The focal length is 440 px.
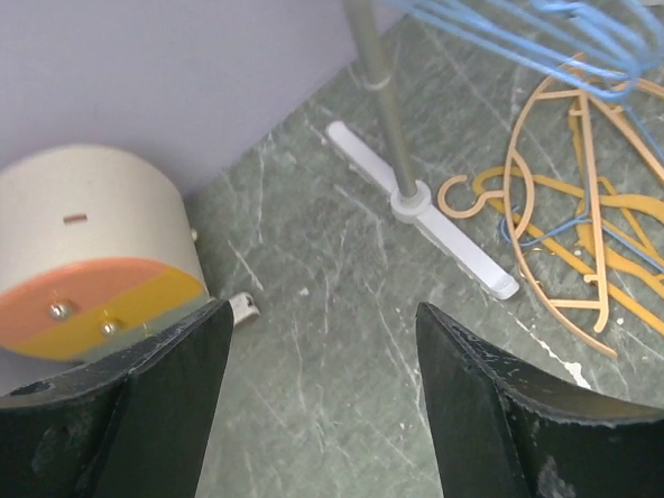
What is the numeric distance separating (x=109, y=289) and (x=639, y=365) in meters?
0.600

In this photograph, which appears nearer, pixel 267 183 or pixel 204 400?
pixel 204 400

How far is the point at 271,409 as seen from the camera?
579mm

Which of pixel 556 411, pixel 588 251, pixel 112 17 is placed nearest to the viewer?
pixel 556 411

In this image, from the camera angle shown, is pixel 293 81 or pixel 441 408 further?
pixel 293 81

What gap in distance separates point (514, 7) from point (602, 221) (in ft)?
1.317

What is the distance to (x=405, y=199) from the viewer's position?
1.943ft

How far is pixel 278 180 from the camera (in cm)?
71.2

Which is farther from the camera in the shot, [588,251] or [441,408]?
[588,251]

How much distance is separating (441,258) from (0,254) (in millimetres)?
513

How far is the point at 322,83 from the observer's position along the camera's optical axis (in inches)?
29.99

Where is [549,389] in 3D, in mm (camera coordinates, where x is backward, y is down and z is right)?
(-79, 26, 40)

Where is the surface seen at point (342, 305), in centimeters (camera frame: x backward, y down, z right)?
(-60.6, 7.8, 1.5)

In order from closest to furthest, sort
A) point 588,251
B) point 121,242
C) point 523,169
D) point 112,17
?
point 121,242
point 112,17
point 588,251
point 523,169

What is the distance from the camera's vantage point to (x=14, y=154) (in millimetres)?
530

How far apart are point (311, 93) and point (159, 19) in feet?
0.933

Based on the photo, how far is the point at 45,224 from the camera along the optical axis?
461 millimetres

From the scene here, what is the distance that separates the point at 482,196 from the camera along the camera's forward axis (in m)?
0.598

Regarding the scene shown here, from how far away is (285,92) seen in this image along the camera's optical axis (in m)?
0.729

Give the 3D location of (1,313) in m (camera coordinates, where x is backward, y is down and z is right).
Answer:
(-0.451, 0.066, -0.339)

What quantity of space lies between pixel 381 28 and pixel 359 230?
379 millimetres

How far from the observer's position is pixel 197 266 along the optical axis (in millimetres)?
575

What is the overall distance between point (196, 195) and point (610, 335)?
2.083ft
